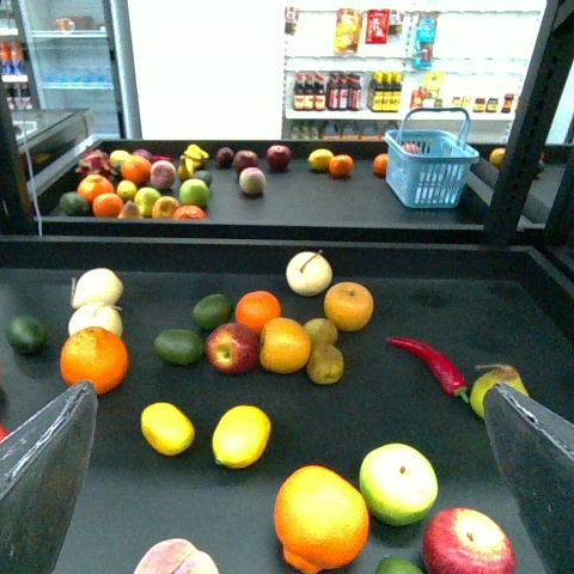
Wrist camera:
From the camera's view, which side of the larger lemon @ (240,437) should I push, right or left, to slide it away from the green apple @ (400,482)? right
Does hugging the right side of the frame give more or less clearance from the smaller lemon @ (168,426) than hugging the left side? more
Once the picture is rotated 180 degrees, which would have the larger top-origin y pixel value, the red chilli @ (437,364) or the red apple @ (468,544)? the red chilli
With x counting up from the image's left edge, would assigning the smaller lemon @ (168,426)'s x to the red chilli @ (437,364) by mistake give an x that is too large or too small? too small
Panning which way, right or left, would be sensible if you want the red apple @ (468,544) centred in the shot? right
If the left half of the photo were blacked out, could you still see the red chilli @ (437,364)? yes
